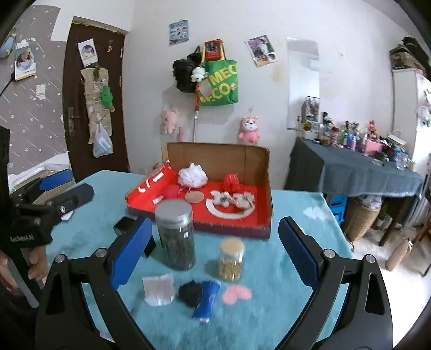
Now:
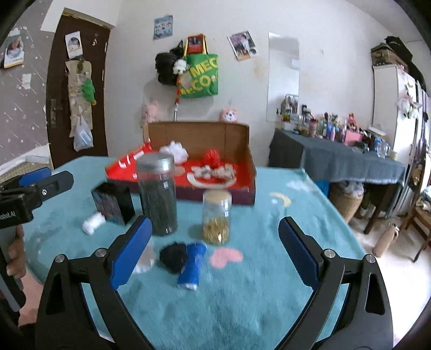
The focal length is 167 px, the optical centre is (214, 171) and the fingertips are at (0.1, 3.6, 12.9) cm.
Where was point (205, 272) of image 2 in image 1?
[217, 308]
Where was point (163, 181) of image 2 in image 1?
[183, 232]
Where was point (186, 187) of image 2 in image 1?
[204, 223]
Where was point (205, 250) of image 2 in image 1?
[218, 288]
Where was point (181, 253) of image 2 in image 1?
[198, 293]
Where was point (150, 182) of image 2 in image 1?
[170, 233]
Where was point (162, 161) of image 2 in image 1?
[182, 216]
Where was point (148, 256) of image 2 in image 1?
[168, 290]
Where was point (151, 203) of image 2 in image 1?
[171, 248]
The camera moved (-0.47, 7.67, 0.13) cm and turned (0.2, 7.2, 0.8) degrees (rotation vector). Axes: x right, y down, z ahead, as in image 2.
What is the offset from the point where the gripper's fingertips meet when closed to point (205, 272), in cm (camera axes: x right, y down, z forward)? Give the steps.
In image 1: (217, 308)
Lens distortion: too large to triangulate
Estimated depth ≈ 19.0 cm
Right of the camera ≈ -1.2 cm
Down from the camera ≈ 13.3 cm
From the fingertips = (right, down, depth) - fingertips = (-1.2, 13.3, 19.0) - (0.1, 3.6, 12.9) = (-1.3, 9.7, 6.1) cm
Would the fingertips close on that exact spot? no
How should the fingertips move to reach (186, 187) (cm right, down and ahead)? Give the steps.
In image 1: (204, 223)
Lens distortion: small
Corrected for the turn = (204, 223) rotated by (-0.2, -7.2, -0.8) degrees = (183, 225)
Parallax in y = 225 - 187 = 38 px
Pixels from centre = 225 - 171 = 54 px
Depth = (focal length · move down - pixels from centre · move ahead) / parallax = (167 · 7.67 - 54 · 0.13) / 38 = (1280.89 - 7.02) / 38 = 1273.87 / 38 = 33.5 cm
Right of the camera = (x - centre x) · depth / focal length = (186 - 214) · 33.5 / 167 = -5.6 cm
Down from the camera = (y - centre y) · depth / focal length = (187 - 171) · 33.5 / 167 = 3.2 cm
From the fingertips = (right, down, depth) - fingertips = (-5.6, 3.2, 33.5) - (0.1, 3.6, 12.9) = (-5.7, -0.4, 20.6) cm
Would the fingertips close on that exact spot? no
